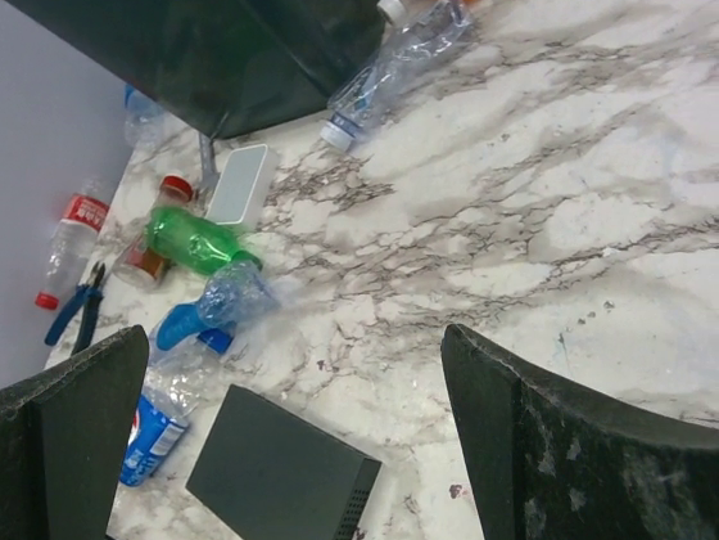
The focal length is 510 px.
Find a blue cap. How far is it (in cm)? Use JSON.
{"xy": [218, 340], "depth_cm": 50.4}
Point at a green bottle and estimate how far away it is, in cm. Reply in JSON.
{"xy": [198, 243], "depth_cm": 53.2}
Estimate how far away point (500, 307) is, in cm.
35.9
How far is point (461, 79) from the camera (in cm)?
46.7
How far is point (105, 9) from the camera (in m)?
0.47
